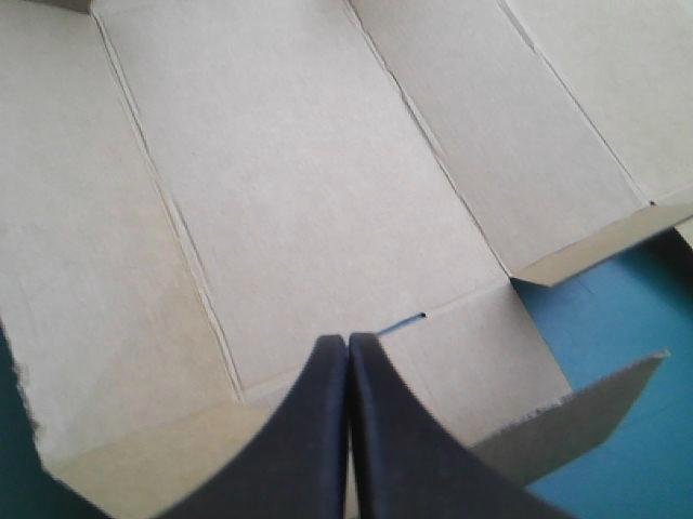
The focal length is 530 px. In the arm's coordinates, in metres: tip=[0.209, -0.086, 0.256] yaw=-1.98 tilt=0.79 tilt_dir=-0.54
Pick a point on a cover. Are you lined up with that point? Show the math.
Cover: at (590, 247)
Where the gripper would land if it went straight down: (301, 432)
Offset right in the picture ≈ 0.169 m
Offset up in the picture ≈ 0.100 m
Picture right, in the arm's axes = (cos(yaw), sin(yaw)) = (cos(-1.98), sin(-1.98)) = (-0.398, -0.917)
Picture up, in the arm's axes = (-sin(yaw), cos(yaw)) = (0.917, -0.398)
Move = offset right * picture right + offset up * picture up = 0.169 * (-0.398, -0.917) + 0.100 * (0.917, -0.398) = (0.024, -0.195) m
New position = tip + move = (0.209, -0.086) + (0.024, -0.195) = (0.233, -0.281) m
Length of the move = sqrt(0.024^2 + (-0.195)^2) = 0.196 m
Lined up (within 0.02 m)? 0.196 >= 0.02, so no
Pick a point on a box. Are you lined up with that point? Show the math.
Box: at (303, 162)
Where the gripper would land if it went straight down: (301, 432)
Offset right in the picture ≈ 0.000 m
Offset up in the picture ≈ 0.169 m
Picture right, in the arm's axes = (cos(yaw), sin(yaw)) = (cos(-1.98), sin(-1.98)) = (-0.398, -0.917)
Picture up, in the arm's axes = (-sin(yaw), cos(yaw)) = (0.917, -0.398)
Move = offset right * picture right + offset up * picture up = 0.000 * (-0.398, -0.917) + 0.169 * (0.917, -0.398) = (0.155, -0.067) m
New position = tip + move = (0.209, -0.086) + (0.155, -0.067) = (0.364, -0.153) m
Length of the move = sqrt(0.155^2 + (-0.067)^2) = 0.169 m
Lined up (within 0.02 m)? 0.169 >= 0.02, so no
